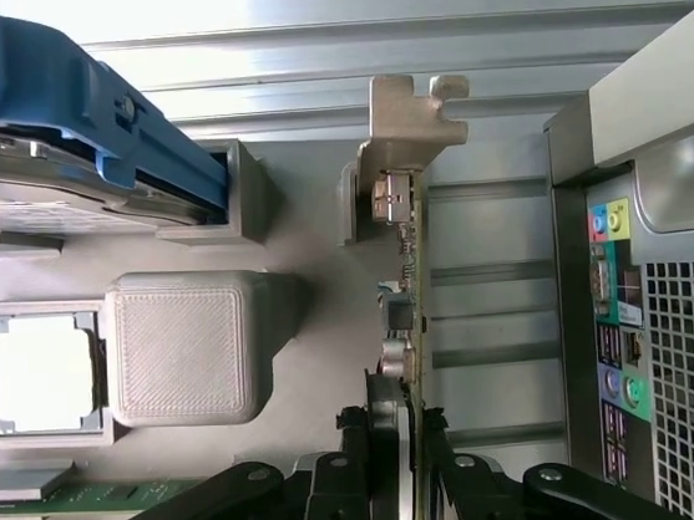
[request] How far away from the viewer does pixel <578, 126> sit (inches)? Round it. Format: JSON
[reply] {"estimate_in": 7}
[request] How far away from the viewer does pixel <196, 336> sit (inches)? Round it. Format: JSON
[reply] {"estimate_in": 4}
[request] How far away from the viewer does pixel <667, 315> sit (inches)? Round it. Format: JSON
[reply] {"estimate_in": 6}
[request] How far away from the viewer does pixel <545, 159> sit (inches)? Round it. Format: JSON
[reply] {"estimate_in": 9}
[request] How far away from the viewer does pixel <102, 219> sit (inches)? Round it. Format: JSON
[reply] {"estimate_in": 7}
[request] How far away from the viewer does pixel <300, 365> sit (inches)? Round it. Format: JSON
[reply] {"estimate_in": 9}
